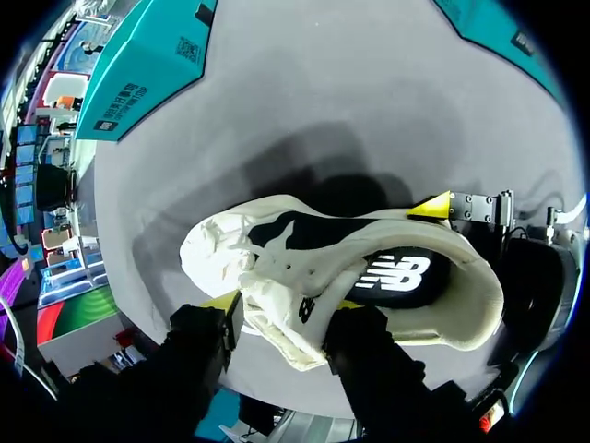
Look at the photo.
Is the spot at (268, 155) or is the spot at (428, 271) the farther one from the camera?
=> the spot at (268, 155)
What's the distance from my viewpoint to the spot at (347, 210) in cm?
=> 17.7 cm
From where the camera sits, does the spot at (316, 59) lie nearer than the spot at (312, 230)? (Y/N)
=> N
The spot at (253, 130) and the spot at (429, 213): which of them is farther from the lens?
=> the spot at (253, 130)
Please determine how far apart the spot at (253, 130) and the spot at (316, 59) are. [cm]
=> 11.2 cm
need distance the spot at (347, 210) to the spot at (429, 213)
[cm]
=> 7.8 cm
